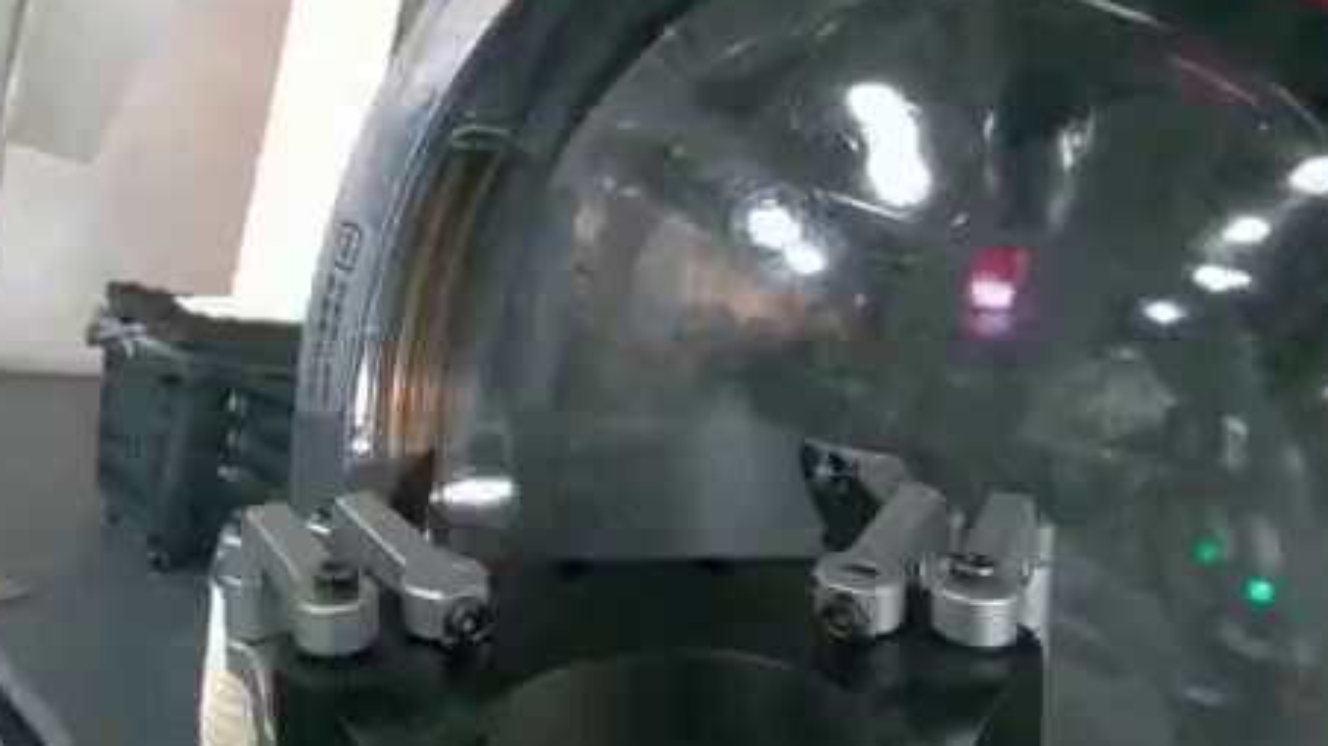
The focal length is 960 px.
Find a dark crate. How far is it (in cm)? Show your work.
Position in the image: (207, 433)
Opposite edges: (177, 569), (195, 311)
Span in the image = sqrt((195 - 177)**2 + (569 - 311)**2) = 259 px
True span ~ 43.0 cm
Distance from the camera = focal length * true span / span in the image = 960 * 43.0 / 259 = 159.4 cm
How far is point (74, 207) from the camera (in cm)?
304.0
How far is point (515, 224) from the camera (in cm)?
45.1
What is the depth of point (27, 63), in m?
1.478
